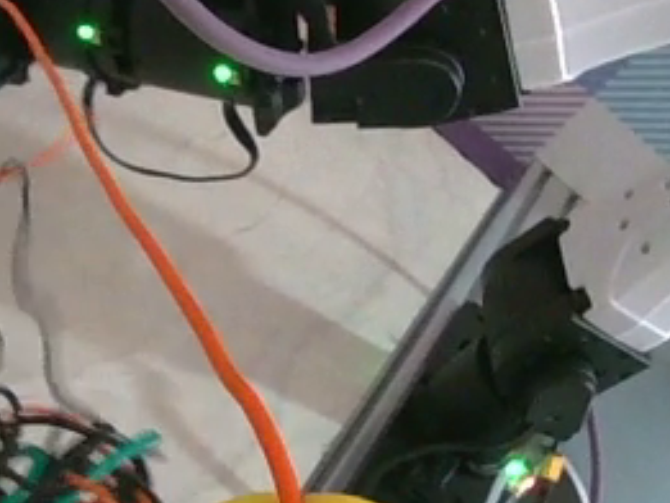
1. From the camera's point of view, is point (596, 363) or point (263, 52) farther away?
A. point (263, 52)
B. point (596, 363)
B
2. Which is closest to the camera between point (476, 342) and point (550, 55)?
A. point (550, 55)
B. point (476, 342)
A
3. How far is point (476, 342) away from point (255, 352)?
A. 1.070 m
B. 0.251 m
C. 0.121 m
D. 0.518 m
C
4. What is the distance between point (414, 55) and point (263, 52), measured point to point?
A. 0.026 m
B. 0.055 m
B
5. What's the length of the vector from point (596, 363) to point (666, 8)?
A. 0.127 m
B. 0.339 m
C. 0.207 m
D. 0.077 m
C
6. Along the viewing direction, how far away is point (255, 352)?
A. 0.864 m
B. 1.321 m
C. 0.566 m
C
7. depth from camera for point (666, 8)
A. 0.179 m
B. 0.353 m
B
